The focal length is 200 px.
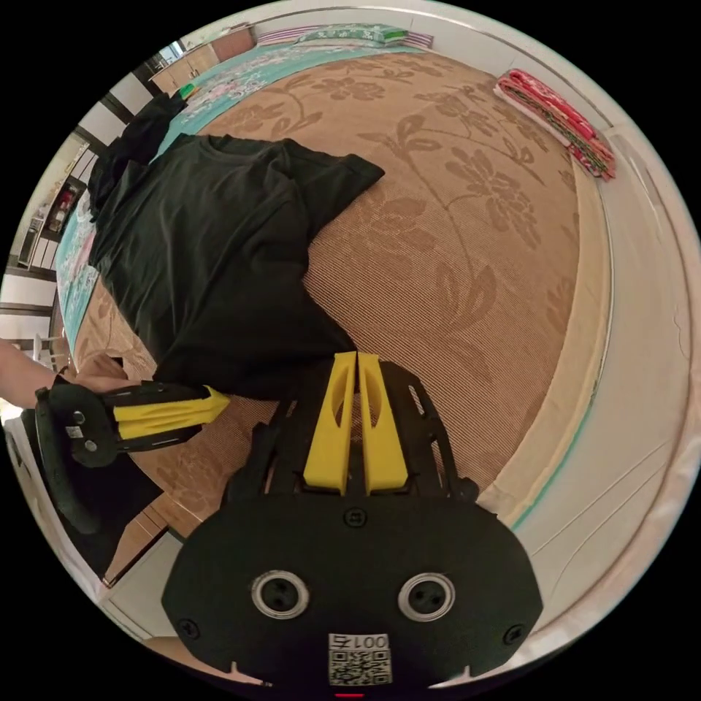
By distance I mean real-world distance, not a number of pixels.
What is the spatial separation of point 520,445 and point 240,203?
48.3cm

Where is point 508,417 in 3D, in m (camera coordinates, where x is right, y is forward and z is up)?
(0.194, 0.207, -0.074)

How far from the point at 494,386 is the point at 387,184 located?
285mm

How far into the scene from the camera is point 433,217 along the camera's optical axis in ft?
0.69

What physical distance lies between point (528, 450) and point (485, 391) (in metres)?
0.13

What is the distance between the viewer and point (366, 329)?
213 millimetres

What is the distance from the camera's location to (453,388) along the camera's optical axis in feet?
0.68

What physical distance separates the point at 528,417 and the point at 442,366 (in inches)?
6.00

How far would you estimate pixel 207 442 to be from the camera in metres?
0.22

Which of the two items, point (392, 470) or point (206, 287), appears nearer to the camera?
point (392, 470)

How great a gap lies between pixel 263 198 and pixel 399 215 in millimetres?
168

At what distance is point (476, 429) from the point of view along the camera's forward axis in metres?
0.21

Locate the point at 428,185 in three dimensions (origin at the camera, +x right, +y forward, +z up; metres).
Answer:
(0.101, 0.207, 0.230)

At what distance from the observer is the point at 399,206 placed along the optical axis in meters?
0.21

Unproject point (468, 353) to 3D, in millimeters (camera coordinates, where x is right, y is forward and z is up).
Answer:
(129, 209, 5)

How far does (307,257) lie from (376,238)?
0.267 feet

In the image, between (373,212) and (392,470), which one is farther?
(373,212)

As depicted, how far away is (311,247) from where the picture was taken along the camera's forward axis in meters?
0.21

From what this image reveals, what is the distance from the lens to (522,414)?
0.21 meters

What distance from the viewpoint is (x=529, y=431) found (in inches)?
8.12
